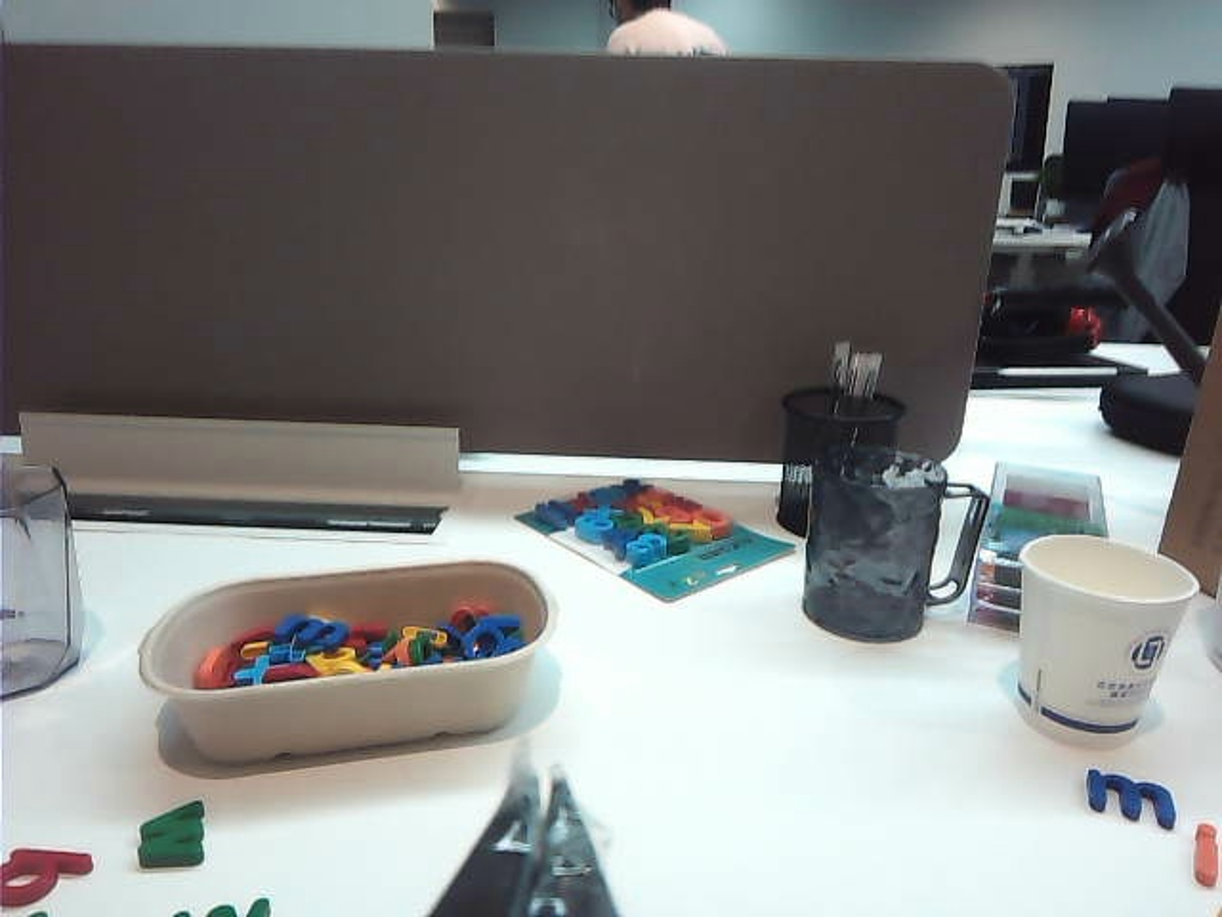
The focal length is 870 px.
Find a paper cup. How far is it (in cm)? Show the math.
Location: (1098, 640)
Endpoints: (1100, 744), (1110, 542)
Apparent size = sqrt((1110 - 1100)^2 + (744 - 542)^2) = 202 px
True size: about 9.9 cm
Depth = focal length * true size / apparent size = 870 * 9.9 / 202 = 42.6 cm
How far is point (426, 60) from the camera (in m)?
0.650
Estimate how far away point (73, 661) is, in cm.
46.6
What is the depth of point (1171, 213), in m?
1.832
